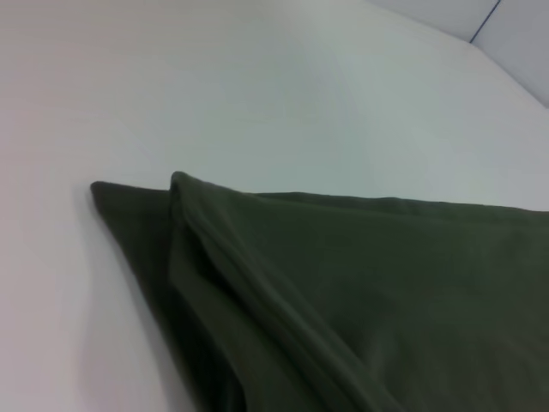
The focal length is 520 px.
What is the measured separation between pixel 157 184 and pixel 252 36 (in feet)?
0.976

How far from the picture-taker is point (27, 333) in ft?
0.674

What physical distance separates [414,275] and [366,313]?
6.5 centimetres

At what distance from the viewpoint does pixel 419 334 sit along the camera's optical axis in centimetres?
30.1

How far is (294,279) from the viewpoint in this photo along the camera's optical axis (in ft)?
0.956

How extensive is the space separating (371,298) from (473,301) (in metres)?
0.087

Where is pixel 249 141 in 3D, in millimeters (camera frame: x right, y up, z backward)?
(-14, 50, -386)

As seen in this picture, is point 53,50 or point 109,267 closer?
point 109,267

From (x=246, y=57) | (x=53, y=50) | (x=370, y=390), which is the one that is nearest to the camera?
(x=370, y=390)

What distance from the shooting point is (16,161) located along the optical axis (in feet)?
0.887

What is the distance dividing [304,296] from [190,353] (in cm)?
7.9

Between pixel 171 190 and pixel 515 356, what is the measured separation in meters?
0.232

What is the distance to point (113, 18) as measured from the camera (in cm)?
43.8

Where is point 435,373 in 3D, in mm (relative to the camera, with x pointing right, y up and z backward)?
(90, -89, -285)

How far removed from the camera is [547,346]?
0.351 metres

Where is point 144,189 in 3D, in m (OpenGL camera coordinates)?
(-0.070, 0.011, -0.294)

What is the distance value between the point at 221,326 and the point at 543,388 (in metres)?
0.208

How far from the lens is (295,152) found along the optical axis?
40.4 cm

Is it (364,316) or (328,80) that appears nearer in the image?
(364,316)

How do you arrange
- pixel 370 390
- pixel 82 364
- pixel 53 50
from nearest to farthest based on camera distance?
1. pixel 82 364
2. pixel 370 390
3. pixel 53 50

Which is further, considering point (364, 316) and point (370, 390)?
point (364, 316)

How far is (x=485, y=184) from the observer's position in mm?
520

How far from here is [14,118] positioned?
0.294m
